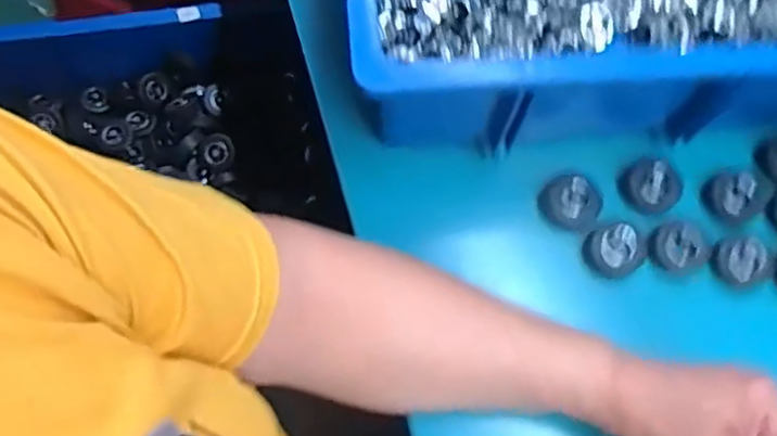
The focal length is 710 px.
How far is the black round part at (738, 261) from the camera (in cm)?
45.3
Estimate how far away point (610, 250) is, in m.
0.440
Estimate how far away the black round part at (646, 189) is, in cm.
46.5
